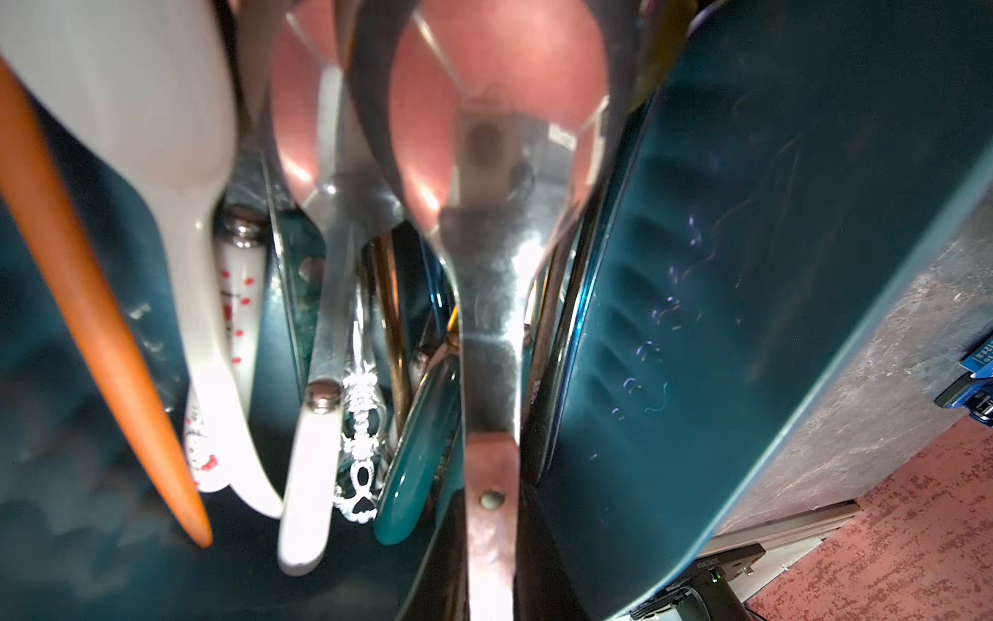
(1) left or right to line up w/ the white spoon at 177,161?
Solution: Left
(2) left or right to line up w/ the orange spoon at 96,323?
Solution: Left
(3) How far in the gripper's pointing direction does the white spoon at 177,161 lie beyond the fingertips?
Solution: 0.8 cm
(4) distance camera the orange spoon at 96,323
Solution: 7.3 cm
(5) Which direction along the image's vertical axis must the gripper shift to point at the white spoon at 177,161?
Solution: Up
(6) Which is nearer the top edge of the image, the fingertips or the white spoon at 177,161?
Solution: The white spoon at 177,161
